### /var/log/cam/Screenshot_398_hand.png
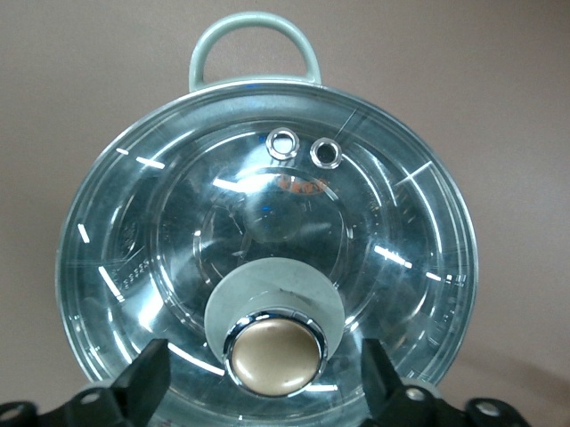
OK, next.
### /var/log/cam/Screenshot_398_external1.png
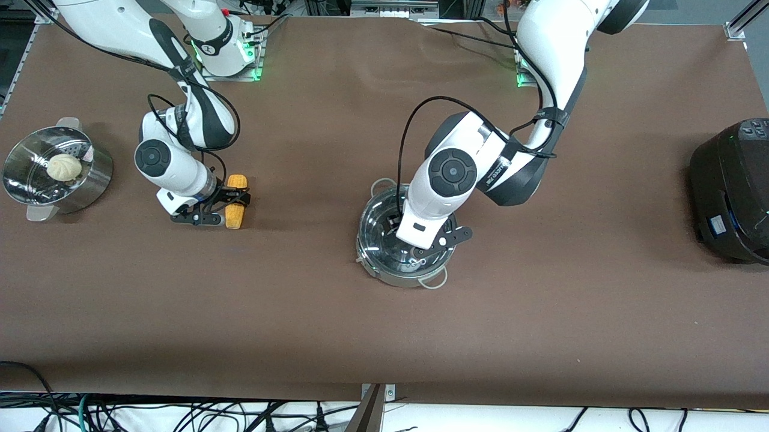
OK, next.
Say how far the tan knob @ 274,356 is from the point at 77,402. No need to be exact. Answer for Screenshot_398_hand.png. About 70mm, straight-line.
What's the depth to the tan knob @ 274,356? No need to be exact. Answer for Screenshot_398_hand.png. Maybe 143mm.
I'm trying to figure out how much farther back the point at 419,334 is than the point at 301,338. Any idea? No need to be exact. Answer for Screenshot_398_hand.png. Estimated 56mm.
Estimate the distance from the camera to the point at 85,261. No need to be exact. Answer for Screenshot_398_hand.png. The depth is 189mm.
